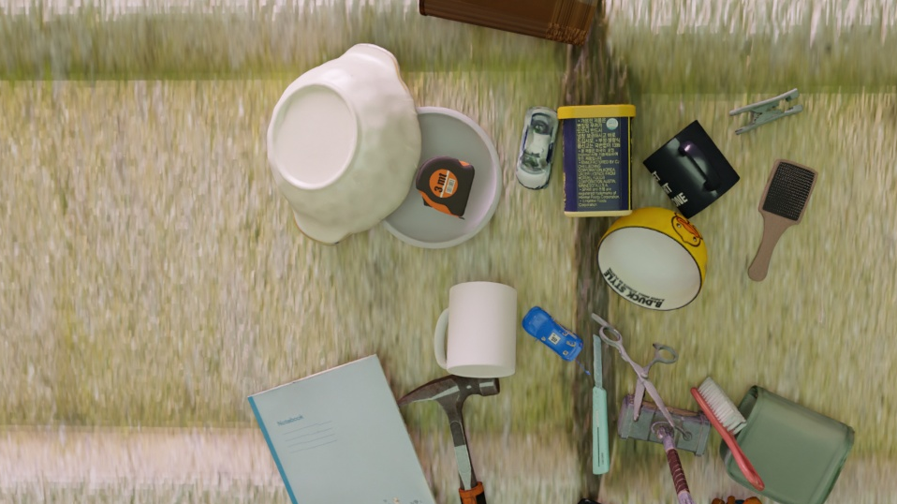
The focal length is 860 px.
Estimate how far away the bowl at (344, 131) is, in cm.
89.8
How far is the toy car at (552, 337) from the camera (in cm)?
95.4
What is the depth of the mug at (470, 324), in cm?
94.7
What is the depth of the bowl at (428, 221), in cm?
93.8
